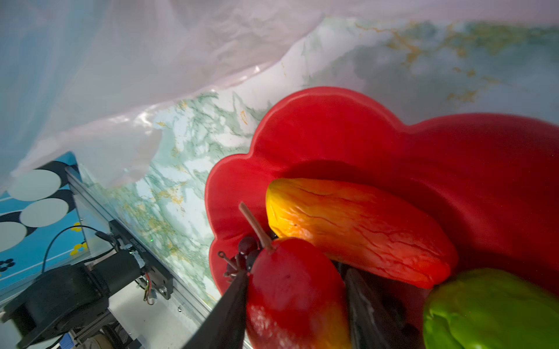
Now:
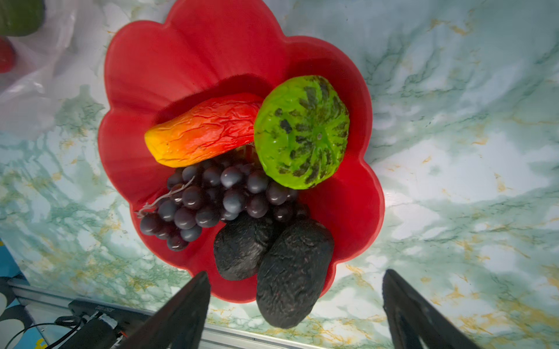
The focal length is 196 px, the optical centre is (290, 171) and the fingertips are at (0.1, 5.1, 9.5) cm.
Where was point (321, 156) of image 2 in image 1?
out of view
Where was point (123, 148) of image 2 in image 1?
[232, 186]
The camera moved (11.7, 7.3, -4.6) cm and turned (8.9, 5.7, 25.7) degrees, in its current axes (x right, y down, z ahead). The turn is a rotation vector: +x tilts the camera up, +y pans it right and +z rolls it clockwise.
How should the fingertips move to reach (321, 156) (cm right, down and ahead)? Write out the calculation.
In image 1: out of view, so can't triangulate
Estimated depth ≈ 12.2 cm
Right of the camera = (x − centre x) × depth / focal length = (321 − 290) × 12.2 / 196 = 1.9 cm
Down from the camera = (y − centre y) × depth / focal length = (156 − 171) × 12.2 / 196 = -0.9 cm
From the fingertips = (right, down, depth) − fingertips = (1.9, -0.9, 12.2) − (0.1, 5.1, 9.5) = (1.8, -6.0, 2.7) cm
Between the fingers? no
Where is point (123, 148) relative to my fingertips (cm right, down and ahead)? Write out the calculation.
In image 1: (232, 186)
Lens distortion: small
With the camera's turn undone = (232, 186) rotated by (-8.9, -5.7, -25.7) degrees = (229, 247)
Disparity in x = 229 − 123 = 106 px
Pixels from centre = 229 − 290 = -61 px
Depth = (focal length × move right − pixels from centre × move ahead) / disparity = (196 × 11.7 − (-61) × (-4.6)) / 106 = (2293.2 − 280.6) / 106 = 2012.6 / 106 = 19.0 cm
Right of the camera ≈ -16.4 cm
Down from the camera ≈ -2.0 cm
From the fingertips = (right, down, depth) − fingertips = (-16.4, -2.0, 19.0) − (0.1, 5.1, 9.5) = (-16.5, -7.1, 9.5) cm
Between the fingers? no
